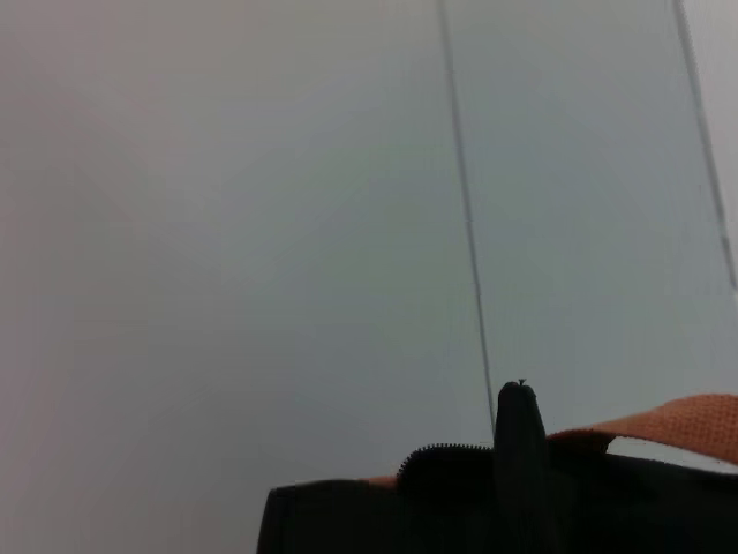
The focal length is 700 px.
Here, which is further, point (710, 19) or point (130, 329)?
point (710, 19)

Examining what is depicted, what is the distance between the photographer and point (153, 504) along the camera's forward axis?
1.298 feet

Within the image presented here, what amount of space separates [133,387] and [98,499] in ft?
0.20

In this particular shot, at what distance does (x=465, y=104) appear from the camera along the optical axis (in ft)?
1.89

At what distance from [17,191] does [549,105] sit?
0.47 m

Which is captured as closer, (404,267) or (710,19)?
(404,267)

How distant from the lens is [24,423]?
37.0 centimetres

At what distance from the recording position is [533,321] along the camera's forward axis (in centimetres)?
58.6

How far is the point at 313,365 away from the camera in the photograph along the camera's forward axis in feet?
1.50

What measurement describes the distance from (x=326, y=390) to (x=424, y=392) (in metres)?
0.08

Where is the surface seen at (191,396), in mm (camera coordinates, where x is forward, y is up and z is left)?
(415, -68, 100)

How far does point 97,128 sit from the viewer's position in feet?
1.34

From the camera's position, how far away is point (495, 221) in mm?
575

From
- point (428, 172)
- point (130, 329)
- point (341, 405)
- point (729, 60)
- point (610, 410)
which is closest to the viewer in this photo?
point (130, 329)

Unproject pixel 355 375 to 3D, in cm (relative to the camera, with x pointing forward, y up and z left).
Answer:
(47.4, -6.5, 0.4)

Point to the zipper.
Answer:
[436,449]

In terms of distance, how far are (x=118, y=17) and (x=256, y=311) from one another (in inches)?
7.67

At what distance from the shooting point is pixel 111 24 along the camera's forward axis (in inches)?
16.63
